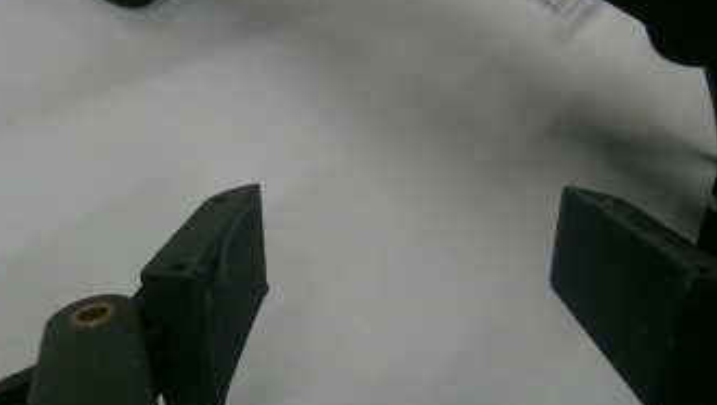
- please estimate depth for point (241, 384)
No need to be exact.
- 14 centimeters.
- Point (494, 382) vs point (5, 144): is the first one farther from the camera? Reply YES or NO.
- YES.
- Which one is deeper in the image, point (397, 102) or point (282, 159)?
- Point (397, 102).
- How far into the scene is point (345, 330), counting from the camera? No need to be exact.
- 16 centimeters.
